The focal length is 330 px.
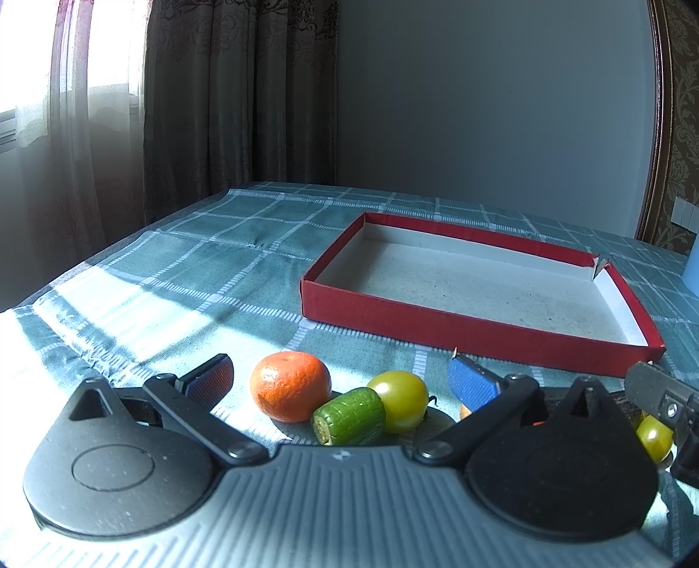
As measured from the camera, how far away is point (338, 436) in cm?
13.4

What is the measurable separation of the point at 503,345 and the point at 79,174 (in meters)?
0.798

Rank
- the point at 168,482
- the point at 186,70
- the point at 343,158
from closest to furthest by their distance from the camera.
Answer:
the point at 168,482 → the point at 186,70 → the point at 343,158

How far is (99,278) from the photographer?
0.292 m

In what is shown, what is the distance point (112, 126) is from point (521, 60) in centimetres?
125.2

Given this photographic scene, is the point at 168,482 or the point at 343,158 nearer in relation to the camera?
the point at 168,482

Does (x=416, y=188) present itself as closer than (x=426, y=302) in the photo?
No

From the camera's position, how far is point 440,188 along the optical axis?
1165 millimetres

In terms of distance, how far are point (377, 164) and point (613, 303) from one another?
1.107 metres

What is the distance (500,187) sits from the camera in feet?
3.441

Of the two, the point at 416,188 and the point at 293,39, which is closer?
the point at 293,39

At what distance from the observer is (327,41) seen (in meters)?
1.056

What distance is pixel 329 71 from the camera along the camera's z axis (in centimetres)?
112.4

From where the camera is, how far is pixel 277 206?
1.702 feet

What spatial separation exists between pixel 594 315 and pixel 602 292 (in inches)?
2.48

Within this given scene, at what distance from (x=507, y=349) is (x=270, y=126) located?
0.949m

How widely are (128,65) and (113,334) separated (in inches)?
28.58

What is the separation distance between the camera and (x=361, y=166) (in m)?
1.279

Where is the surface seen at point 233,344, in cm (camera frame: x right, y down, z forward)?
(-7.6, 4.7, 21.9)

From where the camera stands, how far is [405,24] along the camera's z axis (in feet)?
3.084

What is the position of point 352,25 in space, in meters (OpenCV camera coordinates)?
(0.046, -1.020, 1.024)

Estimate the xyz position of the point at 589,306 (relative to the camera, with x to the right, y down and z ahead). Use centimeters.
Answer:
(26.4, 2.9, 27.4)

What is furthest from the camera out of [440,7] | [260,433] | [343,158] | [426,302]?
[343,158]
